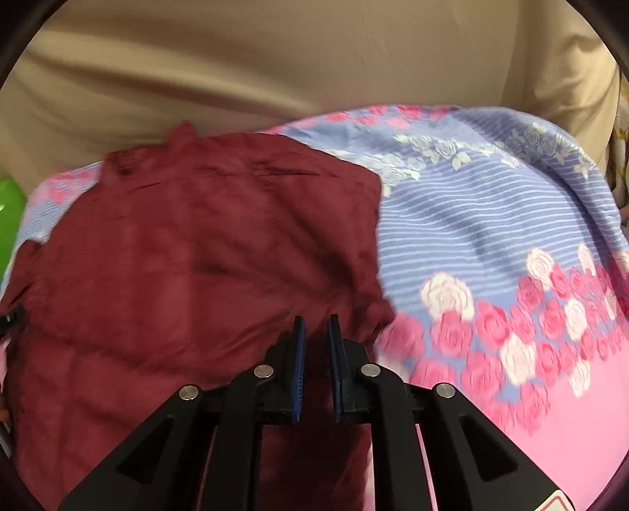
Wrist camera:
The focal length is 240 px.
Input: What is the depth value of the surface at (x=317, y=274)? I need it in metres. Reply in plain English.
Output: Its depth is about 0.145 meters.
Input: Would the surface at (x=268, y=271) be farther from the viewpoint than the surface at (x=444, y=225)? Answer yes or no.
Output: no
Input: Estimate how far from the lens the surface at (x=208, y=397) is. I need it in metres. Reply in plain English.
Output: About 0.068 meters.
Input: What's the distance to the surface at (x=259, y=206) from the camera position? I need it in metres. Reply in plain English.
Output: Depth: 0.161 meters.
Input: Depth reading at the surface at (x=503, y=182)? I need it in metres. Reply in plain English.
Output: I'd estimate 0.176 meters.
Input: Distance between the surface at (x=444, y=225) and the surface at (x=208, y=397) please
I need it in metres. Reply in plain English.
Output: About 0.207 meters, straight-line.
Input: The surface at (x=206, y=256): more than 0.08 meters from the lens or not? Answer yes or no.
Output: yes
